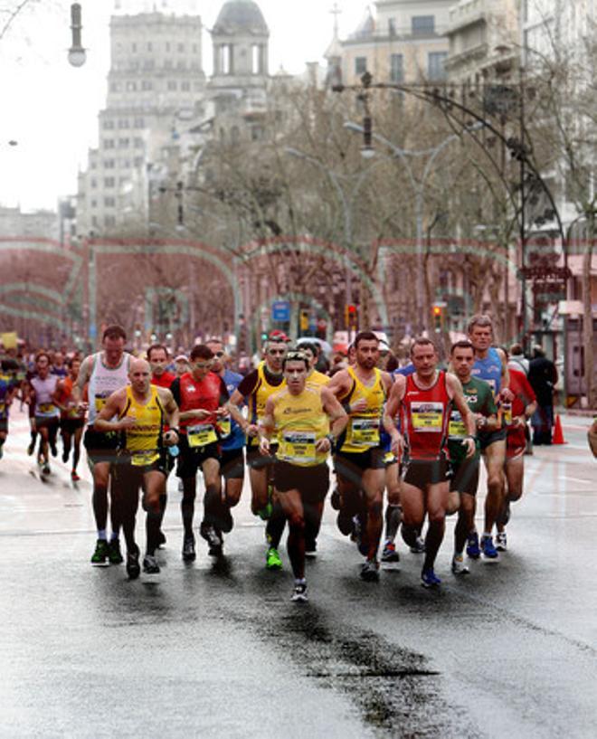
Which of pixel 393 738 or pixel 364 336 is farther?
pixel 364 336

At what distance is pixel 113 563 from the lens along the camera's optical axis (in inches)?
602

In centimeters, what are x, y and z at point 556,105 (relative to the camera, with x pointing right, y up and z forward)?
(629, 644, 5044)

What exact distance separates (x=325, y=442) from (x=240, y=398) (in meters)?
2.78

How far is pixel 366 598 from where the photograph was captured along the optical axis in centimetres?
1308

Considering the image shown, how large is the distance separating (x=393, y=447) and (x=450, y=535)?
382 centimetres

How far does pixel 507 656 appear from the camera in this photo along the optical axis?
10.6 metres

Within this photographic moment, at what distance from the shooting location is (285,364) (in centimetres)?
1355

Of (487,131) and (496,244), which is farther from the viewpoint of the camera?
(487,131)

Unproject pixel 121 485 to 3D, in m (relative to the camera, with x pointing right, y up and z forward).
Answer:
(-1.26, -0.83, 14.77)

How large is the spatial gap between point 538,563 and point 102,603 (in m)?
3.57

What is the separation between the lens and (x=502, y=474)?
50.7 feet

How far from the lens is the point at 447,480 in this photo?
13664mm

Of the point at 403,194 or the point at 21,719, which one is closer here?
the point at 21,719

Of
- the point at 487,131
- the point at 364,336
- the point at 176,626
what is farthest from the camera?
the point at 487,131

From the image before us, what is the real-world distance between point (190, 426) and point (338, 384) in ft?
5.70

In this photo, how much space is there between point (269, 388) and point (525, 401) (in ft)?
6.66

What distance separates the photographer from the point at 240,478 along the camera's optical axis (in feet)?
53.6

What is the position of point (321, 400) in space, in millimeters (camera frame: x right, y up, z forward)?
(150, -200, 13445)

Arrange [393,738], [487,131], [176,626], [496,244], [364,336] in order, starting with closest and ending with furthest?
[393,738], [176,626], [364,336], [496,244], [487,131]

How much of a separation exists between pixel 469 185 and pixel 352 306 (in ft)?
17.6

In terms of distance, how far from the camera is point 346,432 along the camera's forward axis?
14.4 m

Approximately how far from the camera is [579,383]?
169 ft
